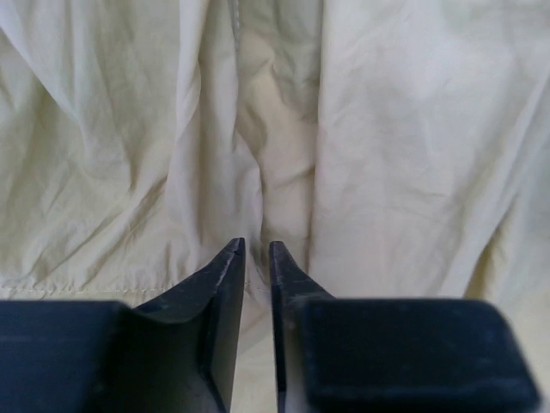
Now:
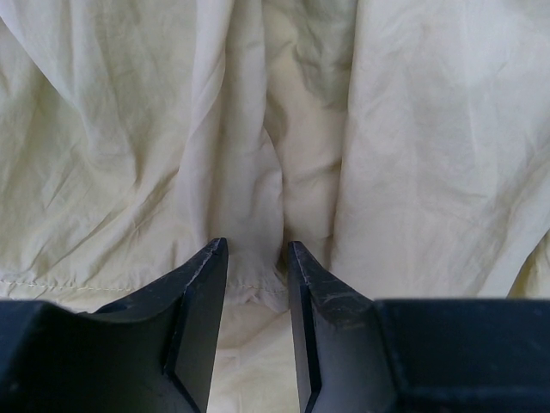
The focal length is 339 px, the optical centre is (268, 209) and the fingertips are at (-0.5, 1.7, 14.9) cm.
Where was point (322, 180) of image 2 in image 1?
[299, 184]
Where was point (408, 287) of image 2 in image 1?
[381, 282]
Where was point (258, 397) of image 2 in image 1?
[246, 397]
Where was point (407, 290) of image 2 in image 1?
[380, 285]
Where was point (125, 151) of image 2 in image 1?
[120, 158]
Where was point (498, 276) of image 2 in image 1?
[459, 267]
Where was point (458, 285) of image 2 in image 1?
[425, 277]
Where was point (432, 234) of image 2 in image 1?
[400, 231]
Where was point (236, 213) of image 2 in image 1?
[223, 214]
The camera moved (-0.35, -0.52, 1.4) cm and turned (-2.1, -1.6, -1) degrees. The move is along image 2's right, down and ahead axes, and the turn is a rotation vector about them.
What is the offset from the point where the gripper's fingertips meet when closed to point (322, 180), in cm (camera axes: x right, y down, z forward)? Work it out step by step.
In image 1: (299, 184)
Lens distortion: small
With the camera's turn undone = (299, 184) rotated by (2.1, 1.6, 1) degrees = (309, 172)
Parallax in x = 309 - 322 = -13 px
Pixels from centre = 309 - 268 = 41 px
Depth = (focal length * move right - pixels from centre * move ahead) / parallax = (339 * (-0.35) - 41 * 1.4) / (-13) = (-118.65 - 57.4) / (-13) = -176.05 / (-13) = 13.5 cm
Right of the camera = (x - centre x) * depth / focal length = (322 - 268) * 13.5 / 339 = 2.2 cm
Down from the camera = (y - centre y) * depth / focal length = (180 - 209) * 13.5 / 339 = -1.2 cm
From the fingertips = (right, down, depth) - fingertips = (2.2, -1.2, 13.5) - (-0.5, 1.7, 14.9) = (2.7, -2.9, -1.4) cm
Would closing now pinch that exact spot? no
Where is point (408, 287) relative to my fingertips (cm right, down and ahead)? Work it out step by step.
In image 1: (381, 282)
Lens distortion: small
With the camera's turn undone = (381, 282) rotated by (2.1, 1.6, 1) degrees = (390, 272)
Parallax in x = 390 - 408 = -18 px
Pixels from centre = 390 - 268 = 122 px
Depth = (focal length * move right - pixels from centre * move ahead) / parallax = (339 * (-0.35) - 122 * 1.4) / (-18) = (-118.65 - 170.8) / (-18) = -289.45 / (-18) = 16.1 cm
Right of the camera = (x - centre x) * depth / focal length = (408 - 268) * 16.1 / 339 = 6.6 cm
Down from the camera = (y - centre y) * depth / focal length = (287 - 209) * 16.1 / 339 = 3.7 cm
From the fingertips = (right, down, depth) - fingertips = (6.6, 3.7, 16.1) - (-0.5, 1.7, 14.9) = (7.1, 2.0, 1.2) cm
Would closing now pinch that exact spot? no
